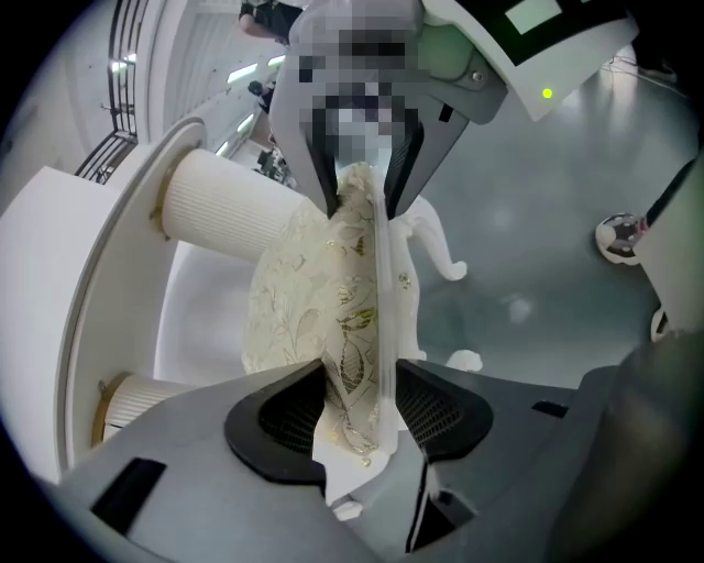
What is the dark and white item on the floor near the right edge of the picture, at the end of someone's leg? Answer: A shoe
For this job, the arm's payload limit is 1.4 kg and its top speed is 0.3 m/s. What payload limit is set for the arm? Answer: 1.4 kg
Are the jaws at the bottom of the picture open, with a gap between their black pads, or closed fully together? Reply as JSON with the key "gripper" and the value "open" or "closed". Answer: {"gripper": "open"}
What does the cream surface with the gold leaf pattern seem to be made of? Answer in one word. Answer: Fabric
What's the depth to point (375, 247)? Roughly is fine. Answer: Around 10 cm.
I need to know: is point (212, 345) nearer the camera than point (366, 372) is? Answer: No.
